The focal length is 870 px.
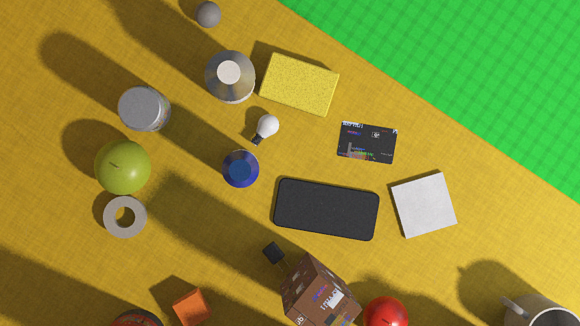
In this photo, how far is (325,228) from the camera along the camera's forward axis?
132.0 cm

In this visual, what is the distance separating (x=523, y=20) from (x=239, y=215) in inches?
47.94

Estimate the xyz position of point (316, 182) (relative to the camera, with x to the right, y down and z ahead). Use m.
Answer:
(0.041, 0.030, 1.324)

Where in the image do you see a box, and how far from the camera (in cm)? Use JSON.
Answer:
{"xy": [317, 295], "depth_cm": 110.8}

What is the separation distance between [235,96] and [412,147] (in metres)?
0.311

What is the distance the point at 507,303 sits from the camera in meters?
1.264

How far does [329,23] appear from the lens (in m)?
2.214

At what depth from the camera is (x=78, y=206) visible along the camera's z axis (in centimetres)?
131.2

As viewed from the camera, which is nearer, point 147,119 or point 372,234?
point 147,119

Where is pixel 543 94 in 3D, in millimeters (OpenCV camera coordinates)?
(650, -175, 2243)

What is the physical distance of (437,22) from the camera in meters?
2.226

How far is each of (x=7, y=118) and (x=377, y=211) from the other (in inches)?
22.51

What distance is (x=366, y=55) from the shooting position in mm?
2221

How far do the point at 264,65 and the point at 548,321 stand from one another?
586 millimetres

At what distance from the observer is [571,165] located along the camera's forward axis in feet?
7.388

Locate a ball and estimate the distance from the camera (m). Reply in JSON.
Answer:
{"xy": [207, 14], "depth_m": 1.272}

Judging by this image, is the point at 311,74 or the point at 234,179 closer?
the point at 234,179

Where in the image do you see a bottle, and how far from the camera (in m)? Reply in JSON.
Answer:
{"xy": [240, 168], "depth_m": 1.161}

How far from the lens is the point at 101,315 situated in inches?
51.89

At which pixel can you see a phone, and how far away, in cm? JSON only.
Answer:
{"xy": [325, 209], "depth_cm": 132.0}
